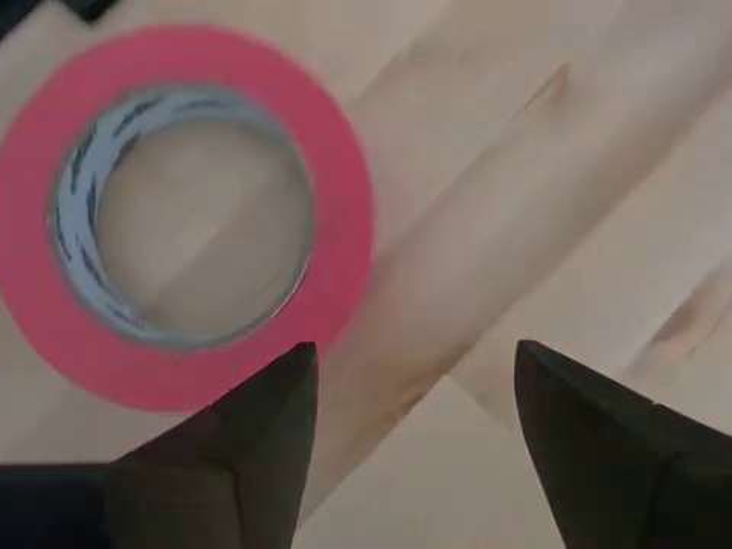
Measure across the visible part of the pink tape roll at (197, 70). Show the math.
Actual size ≈ 11.4 cm
Opposite edges: (2, 295), (351, 131)
Size in the image = √((351 - 2)² + (295 - 131)²) = 386 px
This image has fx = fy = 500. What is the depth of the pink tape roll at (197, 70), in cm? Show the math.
Distance from the camera = focal length · actual size / size in the image = 500 · 11.4 / 386 = 14.8 cm
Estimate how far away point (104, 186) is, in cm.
16.9
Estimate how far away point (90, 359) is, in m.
0.144
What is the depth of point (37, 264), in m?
0.144
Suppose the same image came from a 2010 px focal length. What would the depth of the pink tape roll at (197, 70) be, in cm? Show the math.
Distance from the camera = focal length · actual size / size in the image = 2010 · 11.4 / 386 = 59.4 cm
